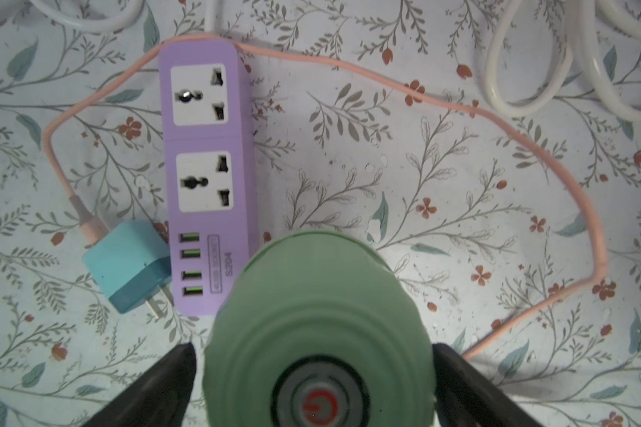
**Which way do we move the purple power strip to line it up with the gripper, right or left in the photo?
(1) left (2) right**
2

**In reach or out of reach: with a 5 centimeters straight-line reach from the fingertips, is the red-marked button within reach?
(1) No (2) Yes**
2

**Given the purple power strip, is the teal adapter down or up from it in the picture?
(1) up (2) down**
2

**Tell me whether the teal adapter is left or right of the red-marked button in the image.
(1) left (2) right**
1

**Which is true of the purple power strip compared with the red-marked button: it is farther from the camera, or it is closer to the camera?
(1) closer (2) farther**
2

